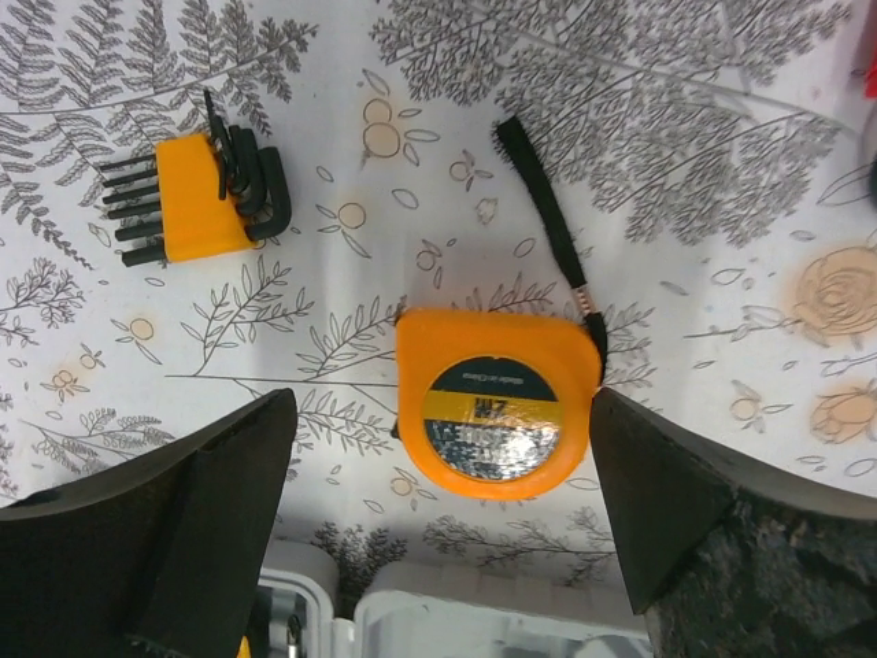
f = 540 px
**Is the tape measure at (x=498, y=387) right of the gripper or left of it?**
right

